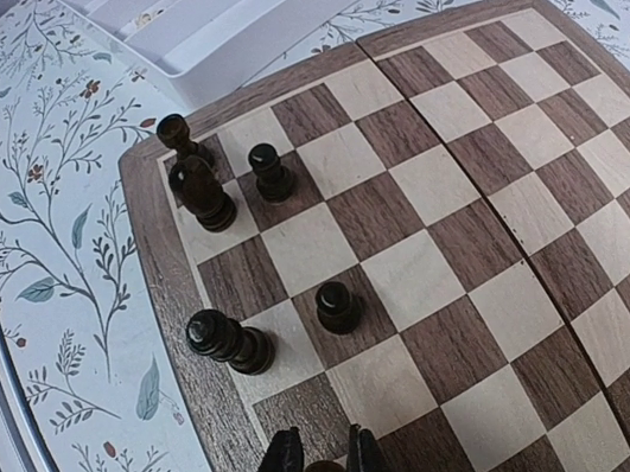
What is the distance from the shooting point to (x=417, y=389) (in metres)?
0.131

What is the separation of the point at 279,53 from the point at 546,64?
0.528ft

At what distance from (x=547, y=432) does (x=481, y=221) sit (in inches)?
3.38

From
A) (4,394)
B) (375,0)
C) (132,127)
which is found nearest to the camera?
(4,394)

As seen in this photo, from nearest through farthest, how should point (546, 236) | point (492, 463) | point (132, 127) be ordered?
point (492, 463), point (546, 236), point (132, 127)

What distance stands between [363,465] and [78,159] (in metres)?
0.252

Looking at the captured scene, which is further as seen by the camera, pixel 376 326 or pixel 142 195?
pixel 142 195

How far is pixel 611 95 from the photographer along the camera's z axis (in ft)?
0.559

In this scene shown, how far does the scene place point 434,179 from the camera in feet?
0.533

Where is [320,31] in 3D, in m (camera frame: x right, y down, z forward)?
(0.004, -0.137, 0.248)

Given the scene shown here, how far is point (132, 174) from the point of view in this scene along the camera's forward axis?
0.619 feet

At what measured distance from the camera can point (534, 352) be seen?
12.9 centimetres

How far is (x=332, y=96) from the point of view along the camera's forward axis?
0.618ft

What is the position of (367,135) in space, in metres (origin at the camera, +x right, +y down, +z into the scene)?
(0.023, -0.045, 0.176)

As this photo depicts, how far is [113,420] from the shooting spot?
0.538ft

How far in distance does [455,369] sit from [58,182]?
0.831 ft

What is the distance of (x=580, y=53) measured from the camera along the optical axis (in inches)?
7.27

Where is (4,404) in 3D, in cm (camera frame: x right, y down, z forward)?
(-18.1, 9.7, 17.3)

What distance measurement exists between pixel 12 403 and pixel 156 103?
20.6 centimetres

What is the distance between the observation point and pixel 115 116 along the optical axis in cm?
24.5

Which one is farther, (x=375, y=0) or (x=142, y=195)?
(x=375, y=0)

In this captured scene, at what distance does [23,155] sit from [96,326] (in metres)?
0.166
